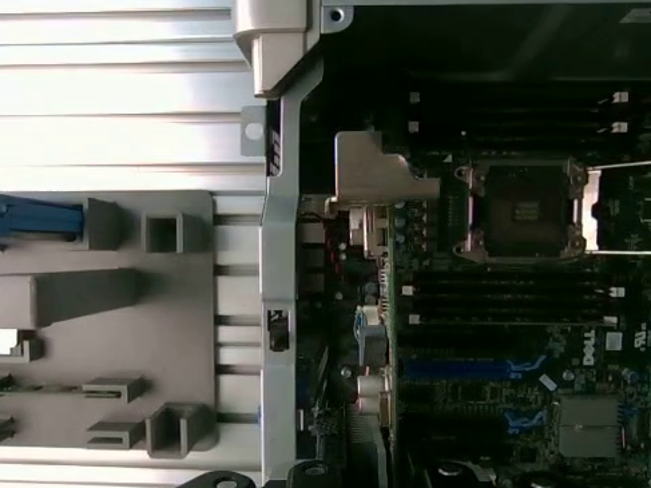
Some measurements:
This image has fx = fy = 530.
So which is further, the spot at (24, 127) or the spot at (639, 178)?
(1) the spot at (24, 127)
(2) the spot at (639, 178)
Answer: (1) the spot at (24, 127)
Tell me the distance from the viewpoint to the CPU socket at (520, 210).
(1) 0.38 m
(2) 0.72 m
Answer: (1) 0.38 m
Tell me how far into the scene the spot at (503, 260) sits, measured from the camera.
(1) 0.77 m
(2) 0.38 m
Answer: (2) 0.38 m
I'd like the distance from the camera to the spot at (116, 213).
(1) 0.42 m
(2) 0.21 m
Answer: (1) 0.42 m
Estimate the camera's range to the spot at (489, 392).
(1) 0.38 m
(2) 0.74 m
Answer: (1) 0.38 m
